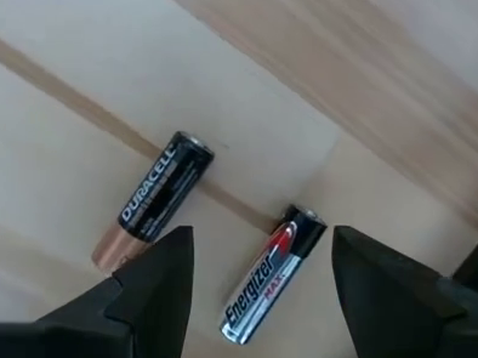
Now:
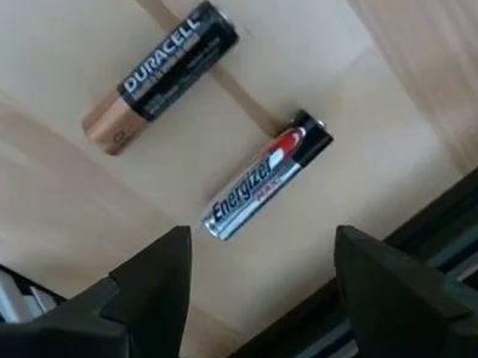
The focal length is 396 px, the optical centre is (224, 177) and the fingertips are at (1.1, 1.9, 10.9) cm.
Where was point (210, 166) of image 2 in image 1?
[217, 273]
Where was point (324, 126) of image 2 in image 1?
[315, 216]
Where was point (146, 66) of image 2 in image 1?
[137, 195]
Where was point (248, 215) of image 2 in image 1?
[261, 315]
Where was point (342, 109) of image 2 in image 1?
[330, 196]
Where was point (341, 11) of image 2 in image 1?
[303, 108]
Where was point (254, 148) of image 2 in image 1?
[254, 248]
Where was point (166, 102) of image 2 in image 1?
[160, 223]
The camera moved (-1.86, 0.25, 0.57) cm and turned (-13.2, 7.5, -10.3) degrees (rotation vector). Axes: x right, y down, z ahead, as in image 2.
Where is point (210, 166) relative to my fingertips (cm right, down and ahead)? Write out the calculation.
Same point in image 1: (217, 273)
Lens distortion: small
Without the rotation = (217, 273) rotated by (13.2, -7.5, 10.3) degrees = (157, 174)
Parallax in x = 157 - 210 = -53 px
Pixels from centre = 157 - 224 = -67 px
Depth = (focal length * move right - pixels from centre * move ahead) / parallax = (396 * (-1.86) - (-67) * 0.57) / (-53) = (-736.56 - (-38.19)) / (-53) = -698.37 / (-53) = 13.2 cm
Right of the camera = (x - centre x) * depth / focal length = (210 - 224) * 13.2 / 396 = -0.5 cm
Down from the camera = (y - centre y) * depth / focal length = (166 - 177) * 13.2 / 396 = -0.4 cm
Offset = (right, down, depth) - fingertips = (-0.5, -0.4, 13.2) - (1.1, 1.9, 10.9) = (-1.6, -2.3, 2.3) cm
Between the fingers? no
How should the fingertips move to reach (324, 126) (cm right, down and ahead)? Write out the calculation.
Same point in image 1: (315, 216)
Lens distortion: small
Without the rotation = (315, 216) rotated by (13.2, -7.5, 10.3) degrees = (262, 136)
Parallax in x = 262 - 324 = -62 px
Pixels from centre = 262 - 224 = 38 px
Depth = (focal length * move right - pixels from centre * move ahead) / parallax = (396 * (-1.86) - 38 * 0.57) / (-62) = (-736.56 - 21.66) / (-62) = -758.22 / (-62) = 12.2 cm
Right of the camera = (x - centre x) * depth / focal length = (324 - 224) * 12.2 / 396 = 3.1 cm
Down from the camera = (y - centre y) * depth / focal length = (126 - 177) * 12.2 / 396 = -1.6 cm
Offset = (right, down, depth) - fingertips = (3.1, -1.6, 12.2) - (1.1, 1.9, 10.9) = (2.0, -3.5, 1.3) cm
Between the fingers? no
